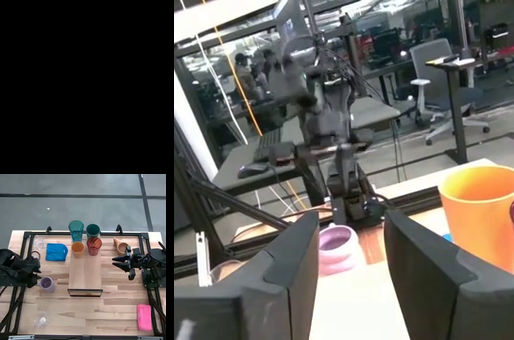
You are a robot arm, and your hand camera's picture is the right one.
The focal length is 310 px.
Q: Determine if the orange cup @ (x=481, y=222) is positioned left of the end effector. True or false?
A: false
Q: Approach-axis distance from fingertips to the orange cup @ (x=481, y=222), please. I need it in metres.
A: 0.148 metres
